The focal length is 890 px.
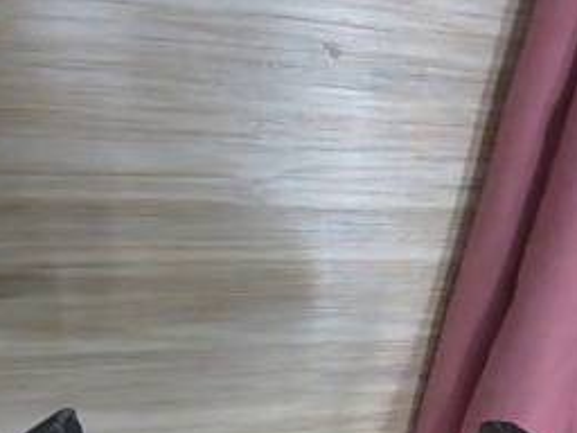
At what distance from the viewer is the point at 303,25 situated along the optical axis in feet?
0.527

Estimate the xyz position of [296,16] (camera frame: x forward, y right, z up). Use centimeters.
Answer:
(16.0, 0.1, 3.4)

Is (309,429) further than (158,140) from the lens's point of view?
Yes

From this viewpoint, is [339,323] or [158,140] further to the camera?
[339,323]

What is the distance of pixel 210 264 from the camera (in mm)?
166

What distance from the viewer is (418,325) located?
0.614 ft

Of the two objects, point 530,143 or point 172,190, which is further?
point 530,143

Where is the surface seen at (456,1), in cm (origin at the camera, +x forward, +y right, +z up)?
(17.0, 3.1, 4.0)

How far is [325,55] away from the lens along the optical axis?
0.163 metres

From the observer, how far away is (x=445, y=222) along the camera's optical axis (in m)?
0.182

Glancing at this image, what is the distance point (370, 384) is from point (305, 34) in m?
0.074

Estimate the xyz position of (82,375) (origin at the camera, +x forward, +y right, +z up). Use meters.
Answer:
(0.163, -0.038, -0.030)

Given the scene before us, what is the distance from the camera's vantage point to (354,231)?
0.575 ft

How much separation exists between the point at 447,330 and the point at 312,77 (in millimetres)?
63

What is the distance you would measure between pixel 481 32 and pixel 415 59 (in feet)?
0.047

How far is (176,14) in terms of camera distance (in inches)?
5.99

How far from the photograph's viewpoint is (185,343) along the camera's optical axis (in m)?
0.169

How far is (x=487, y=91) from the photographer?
0.178 meters

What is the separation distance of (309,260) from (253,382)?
0.027 metres

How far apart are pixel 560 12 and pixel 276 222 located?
0.069 m
